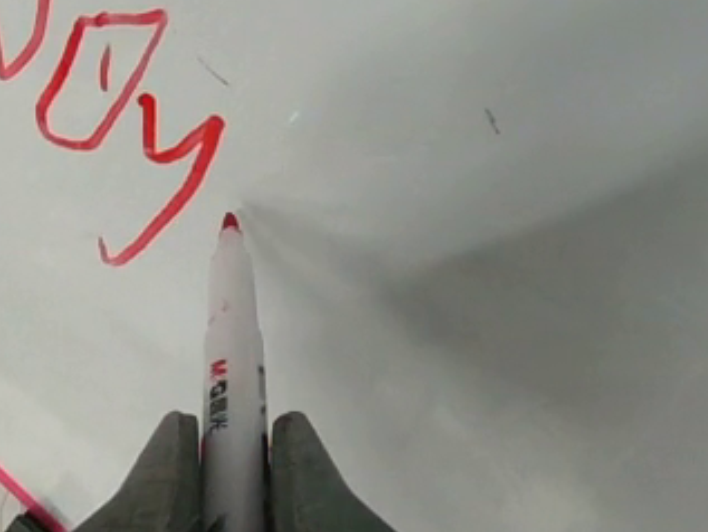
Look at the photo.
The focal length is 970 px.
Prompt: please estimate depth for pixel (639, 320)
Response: It's about 16.5 centimeters away.

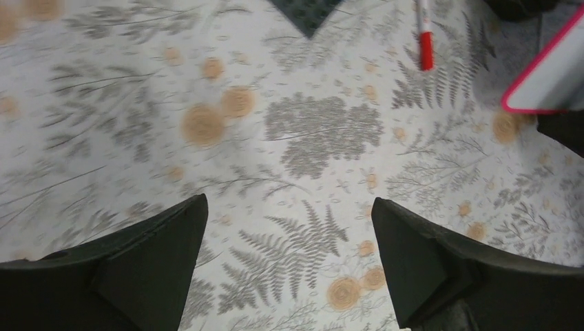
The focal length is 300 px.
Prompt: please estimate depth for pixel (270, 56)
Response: It's about 29.3 centimeters away.

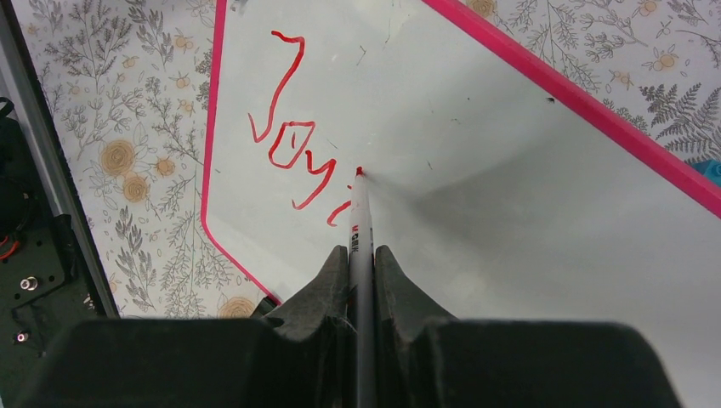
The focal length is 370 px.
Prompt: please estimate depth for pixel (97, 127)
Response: It's about 39.6 centimeters away.

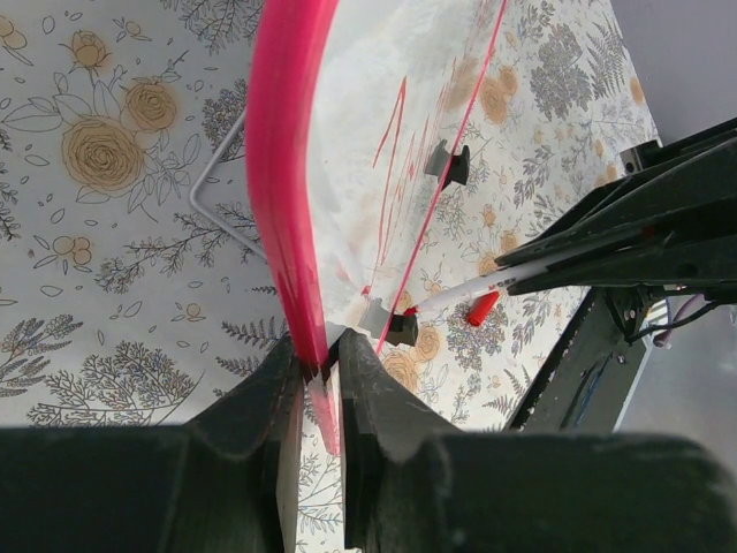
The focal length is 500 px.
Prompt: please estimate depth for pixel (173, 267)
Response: It's about 26.2 centimeters away.

